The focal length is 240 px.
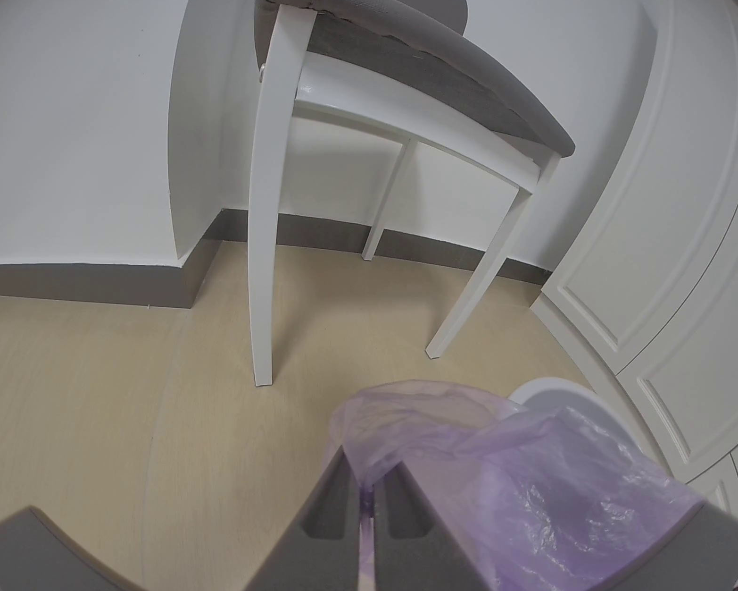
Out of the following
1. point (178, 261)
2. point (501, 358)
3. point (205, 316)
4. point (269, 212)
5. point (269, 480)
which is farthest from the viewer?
point (501, 358)

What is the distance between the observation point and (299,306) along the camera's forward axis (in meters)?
0.494

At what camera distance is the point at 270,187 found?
17.7 cm

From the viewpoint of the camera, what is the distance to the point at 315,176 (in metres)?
0.589

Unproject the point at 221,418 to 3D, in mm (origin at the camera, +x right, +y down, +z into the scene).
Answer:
(-199, 163, 271)

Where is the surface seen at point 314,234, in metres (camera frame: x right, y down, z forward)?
(-0.154, -0.175, 0.678)

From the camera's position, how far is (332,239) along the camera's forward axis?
702mm

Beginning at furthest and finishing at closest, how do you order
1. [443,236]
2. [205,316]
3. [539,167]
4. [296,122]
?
[443,236], [296,122], [205,316], [539,167]

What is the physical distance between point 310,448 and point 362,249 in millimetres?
581

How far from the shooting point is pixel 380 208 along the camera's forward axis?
2.151ft

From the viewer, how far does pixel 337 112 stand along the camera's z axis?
168 millimetres

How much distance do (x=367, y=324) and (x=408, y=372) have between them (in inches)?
5.23

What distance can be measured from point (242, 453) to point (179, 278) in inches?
12.06

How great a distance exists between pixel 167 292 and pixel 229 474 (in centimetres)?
33.0

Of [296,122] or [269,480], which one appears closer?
[269,480]

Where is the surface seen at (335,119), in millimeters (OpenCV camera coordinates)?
(-77, -421, 512)

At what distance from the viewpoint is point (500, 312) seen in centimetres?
74.3

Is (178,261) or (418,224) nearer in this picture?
(178,261)

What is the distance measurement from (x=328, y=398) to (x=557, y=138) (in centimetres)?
46.3

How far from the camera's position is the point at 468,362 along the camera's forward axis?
1.663 ft

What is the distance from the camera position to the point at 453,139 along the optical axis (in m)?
0.209

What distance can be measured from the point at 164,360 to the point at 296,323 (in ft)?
0.795
